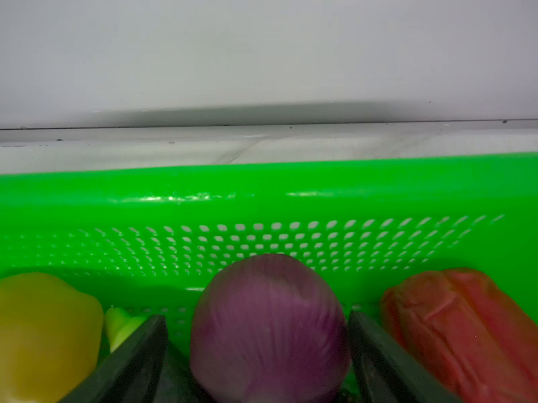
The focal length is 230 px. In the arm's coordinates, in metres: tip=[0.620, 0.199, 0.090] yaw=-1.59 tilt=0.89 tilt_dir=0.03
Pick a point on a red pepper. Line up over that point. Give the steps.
Red pepper: at (459, 331)
Spot straight below the gripper: (251, 324)
Gap right in the picture ≈ 0.089 m
Gap up in the picture ≈ -0.004 m
Picture right, in the arm's axes = (cos(yaw), sin(yaw)) = (cos(-1.59), sin(-1.59)) = (-0.019, -1.000)
Picture up, in the arm's axes = (-sin(yaw), cos(yaw)) = (1.000, -0.019)
Move = gap right × picture right + gap up × picture up = 0.089 × (-0.019, -1.000) + (-0.004) × (1.000, -0.019) = (-0.006, -0.089) m
New position = tip + move = (0.620, 0.199) + (-0.006, -0.089) = (0.614, 0.110) m
Length of the move = √((-0.006)² + (-0.089)²) = 0.089 m
Lined up before the move (within 0.02 m)? 0.089 ≥ 0.02, so no
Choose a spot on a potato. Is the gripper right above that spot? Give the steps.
Potato: at (15, 335)
Spot straight below the gripper: (251, 324)
Gap right in the picture ≈ -0.110 m
Gap up in the picture ≈ -0.004 m
Picture right, in the arm's axes = (cos(yaw), sin(yaw)) = (cos(-1.59), sin(-1.59)) = (-0.019, -1.000)
Picture up, in the arm's axes = (-sin(yaw), cos(yaw)) = (1.000, -0.019)
Move = gap right × picture right + gap up × picture up = -0.110 × (-0.019, -1.000) + (-0.004) × (1.000, -0.019) = (-0.002, 0.110) m
New position = tip + move = (0.620, 0.199) + (-0.002, 0.110) = (0.618, 0.309) m
Length of the move = √((-0.002)² + 0.110²) = 0.110 m
Lined up (within 0.02 m)? 0.110 ≥ 0.02, so no
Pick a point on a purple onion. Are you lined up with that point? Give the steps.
Purple onion: at (270, 331)
Spot straight below the gripper: (251, 324)
Gap right in the picture ≈ 0.008 m
Gap up in the picture ≈ -0.002 m
Picture right, in the arm's axes = (cos(yaw), sin(yaw)) = (cos(-1.59), sin(-1.59)) = (-0.019, -1.000)
Picture up, in the arm's axes = (-sin(yaw), cos(yaw)) = (1.000, -0.019)
Move = gap right × picture right + gap up × picture up = 0.008 × (-0.019, -1.000) + (-0.002) × (1.000, -0.019) = (-0.002, -0.008) m
New position = tip + move = (0.620, 0.199) + (-0.002, -0.008) = (0.618, 0.191) m
Length of the move = √((-0.002)² + (-0.008)²) = 0.008 m
Lined up (within 0.02 m)? 0.008 < 0.02, so yes
